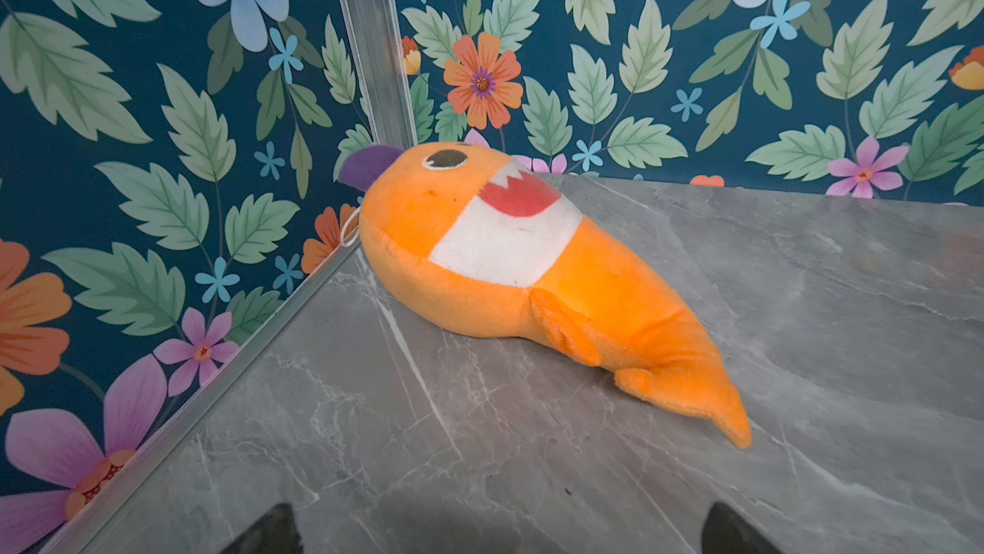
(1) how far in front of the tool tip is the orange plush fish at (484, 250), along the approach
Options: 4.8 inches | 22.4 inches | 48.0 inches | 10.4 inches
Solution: 4.8 inches
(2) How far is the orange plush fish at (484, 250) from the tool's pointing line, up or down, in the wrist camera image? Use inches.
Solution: Up 0.6 inches.
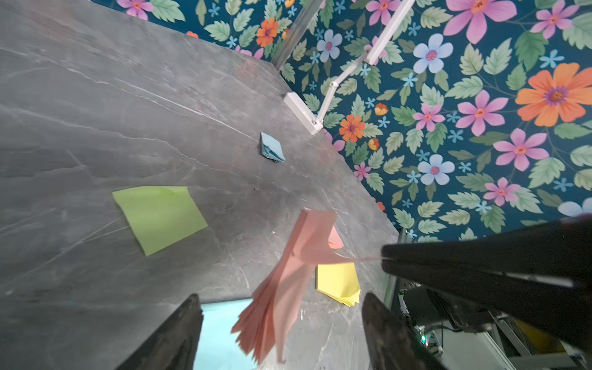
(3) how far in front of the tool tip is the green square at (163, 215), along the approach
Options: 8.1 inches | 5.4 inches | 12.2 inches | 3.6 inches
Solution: 5.4 inches
